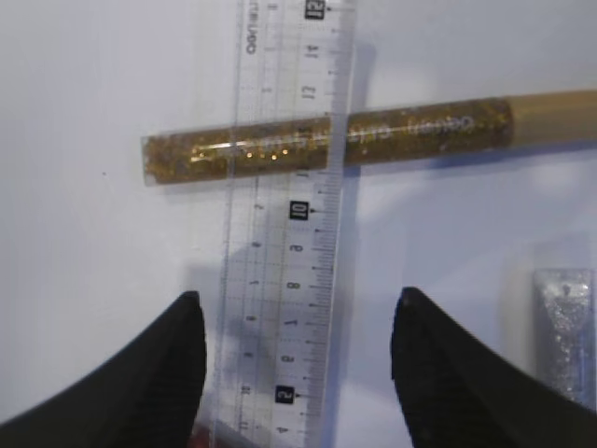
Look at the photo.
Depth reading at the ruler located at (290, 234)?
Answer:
0.123 m
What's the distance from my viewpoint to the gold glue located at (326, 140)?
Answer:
0.119 m
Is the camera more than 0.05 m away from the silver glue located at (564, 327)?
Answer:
Yes
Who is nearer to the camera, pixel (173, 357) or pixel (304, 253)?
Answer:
Pixel (173, 357)
